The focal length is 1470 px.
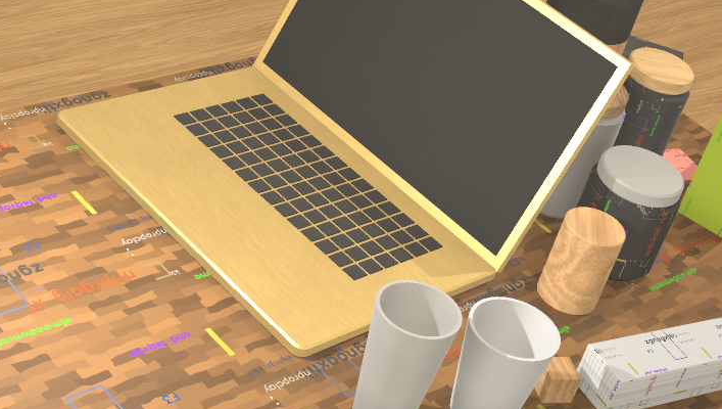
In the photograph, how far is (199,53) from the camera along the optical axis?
9.527 feet

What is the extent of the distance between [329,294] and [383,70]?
275 mm

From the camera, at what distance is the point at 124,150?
52.17 inches

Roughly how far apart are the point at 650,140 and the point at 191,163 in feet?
1.465

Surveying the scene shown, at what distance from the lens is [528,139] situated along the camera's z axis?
4.307 feet

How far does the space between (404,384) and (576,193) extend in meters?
0.398

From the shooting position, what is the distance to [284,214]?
1.307m

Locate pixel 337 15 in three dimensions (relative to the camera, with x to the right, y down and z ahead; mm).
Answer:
(-23, -185, 1446)

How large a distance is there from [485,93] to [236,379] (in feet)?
1.236

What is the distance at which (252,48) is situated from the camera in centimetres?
297.3

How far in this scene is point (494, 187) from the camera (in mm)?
1329

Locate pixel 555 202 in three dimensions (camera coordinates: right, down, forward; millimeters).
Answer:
(188, -1, 1420)

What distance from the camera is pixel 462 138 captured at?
1.353 m

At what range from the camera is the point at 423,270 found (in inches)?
50.90

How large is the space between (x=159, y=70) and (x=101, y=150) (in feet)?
4.998

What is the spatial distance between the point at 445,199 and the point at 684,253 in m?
0.261

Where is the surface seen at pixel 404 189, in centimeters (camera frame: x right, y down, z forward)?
(4.1, -1.4, 138.5)

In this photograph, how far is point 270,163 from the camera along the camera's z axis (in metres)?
1.366
